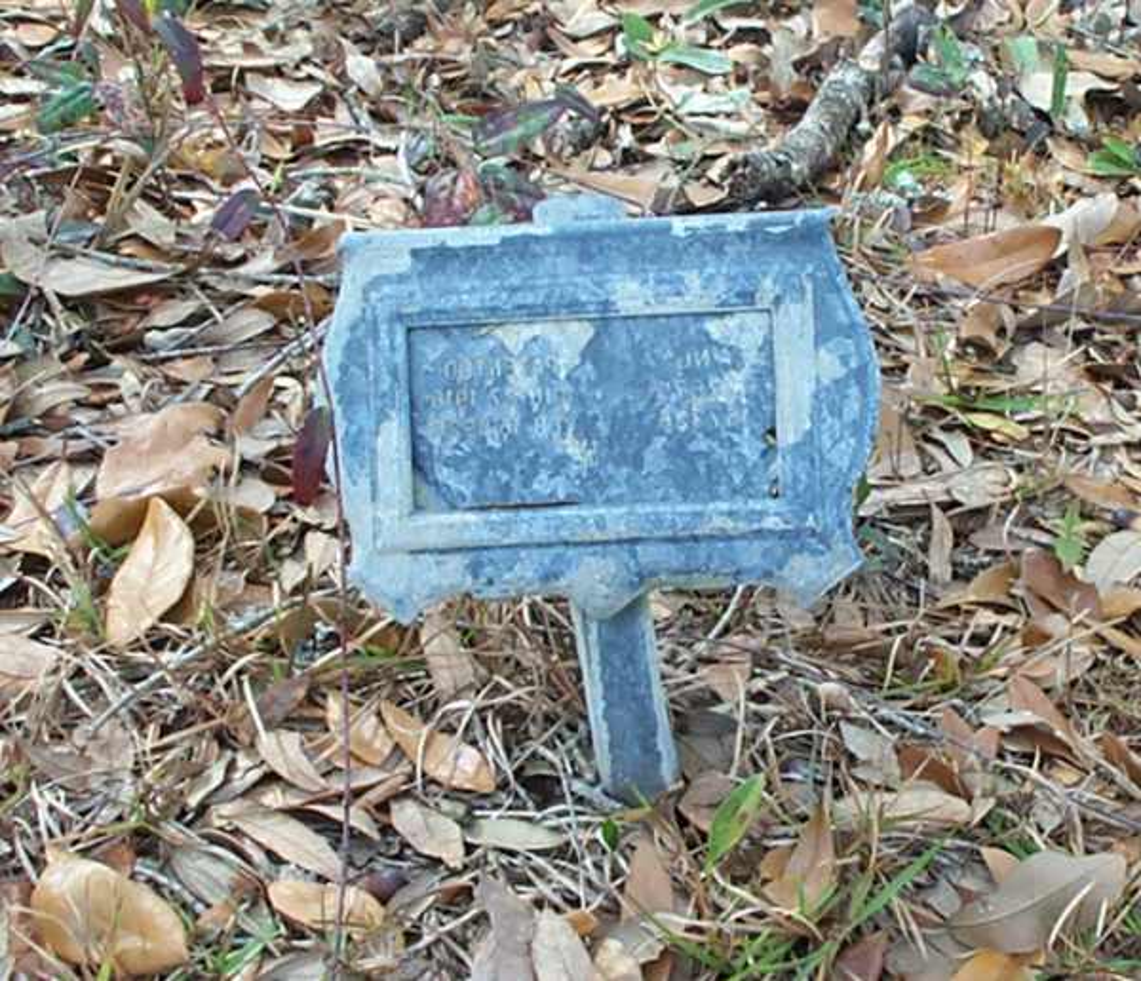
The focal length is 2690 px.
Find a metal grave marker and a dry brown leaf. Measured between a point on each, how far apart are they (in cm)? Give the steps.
Metal grave marker: at (599, 424), depth ≈ 94.7 cm
Dry brown leaf: at (1041, 902), depth ≈ 101.5 cm
Offset in the image plane ≈ 24.5 cm
Depth offset = 101.5 - 94.7 = 6.8 cm
Total distance = √(offset in the image plane² + depth offset²) = √(24.5² + 6.8²) = 25.4 cm
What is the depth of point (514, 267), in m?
0.95
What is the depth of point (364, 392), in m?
0.95
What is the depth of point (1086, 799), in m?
1.07
